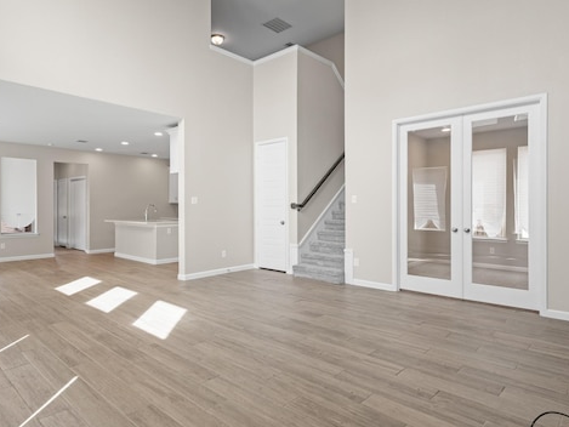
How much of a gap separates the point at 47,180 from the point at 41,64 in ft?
17.9

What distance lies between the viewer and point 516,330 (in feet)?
12.2

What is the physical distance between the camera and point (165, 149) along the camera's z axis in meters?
9.33

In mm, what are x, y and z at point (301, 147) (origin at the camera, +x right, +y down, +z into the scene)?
(278, -1189, 6598)

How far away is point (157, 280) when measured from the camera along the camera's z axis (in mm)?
5871

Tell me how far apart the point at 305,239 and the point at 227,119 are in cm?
261

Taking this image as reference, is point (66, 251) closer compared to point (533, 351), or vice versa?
point (533, 351)

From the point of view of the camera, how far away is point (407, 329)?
3.68 metres

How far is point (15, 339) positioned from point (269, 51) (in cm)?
872

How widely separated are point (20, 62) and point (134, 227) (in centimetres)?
507

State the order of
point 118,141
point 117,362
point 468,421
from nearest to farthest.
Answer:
1. point 468,421
2. point 117,362
3. point 118,141

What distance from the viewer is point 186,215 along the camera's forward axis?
587cm

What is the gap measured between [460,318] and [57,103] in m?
5.67

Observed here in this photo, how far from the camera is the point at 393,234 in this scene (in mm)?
5269

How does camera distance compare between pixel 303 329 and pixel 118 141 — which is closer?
pixel 303 329

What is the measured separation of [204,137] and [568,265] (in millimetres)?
5193

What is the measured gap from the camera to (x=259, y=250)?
23.0 ft

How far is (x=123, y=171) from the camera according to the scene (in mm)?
10236

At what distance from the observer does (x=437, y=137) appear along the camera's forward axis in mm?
5031

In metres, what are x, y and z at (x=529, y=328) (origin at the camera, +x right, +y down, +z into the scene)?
(2.42, 1.15, 3.82)

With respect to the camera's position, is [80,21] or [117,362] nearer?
[117,362]

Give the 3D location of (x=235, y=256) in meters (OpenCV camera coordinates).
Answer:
(-0.94, 0.81, 6.76)

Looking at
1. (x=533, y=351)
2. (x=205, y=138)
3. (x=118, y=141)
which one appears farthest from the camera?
(x=118, y=141)
